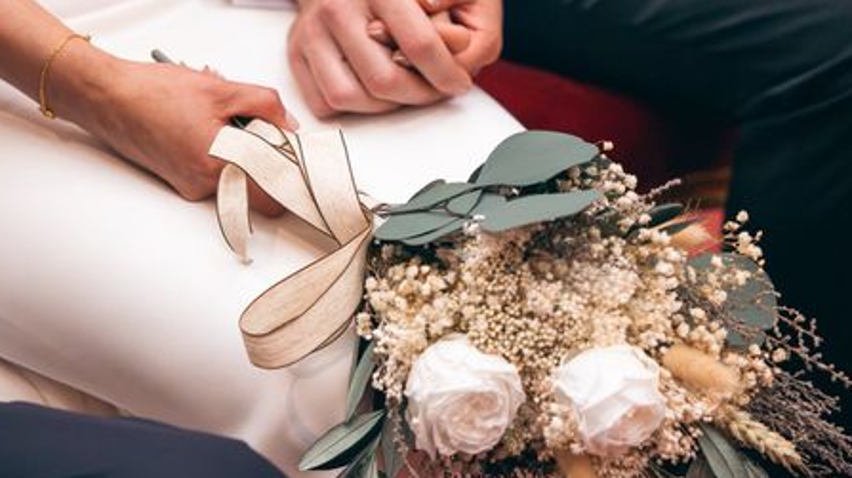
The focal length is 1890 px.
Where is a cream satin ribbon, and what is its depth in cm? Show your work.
Position in the image: (317, 206)
Endpoints: (279, 128), (309, 353)
Size in pixels = √((309 - 279)² + (353 - 128)²) = 227 px
Physical size ≈ 11.9 cm
Depth = focal length × physical size / size in pixels = 1890 × 11.9 / 227 = 99.1 cm
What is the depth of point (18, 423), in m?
0.915
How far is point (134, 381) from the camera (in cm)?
100.6
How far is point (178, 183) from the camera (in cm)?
103.1
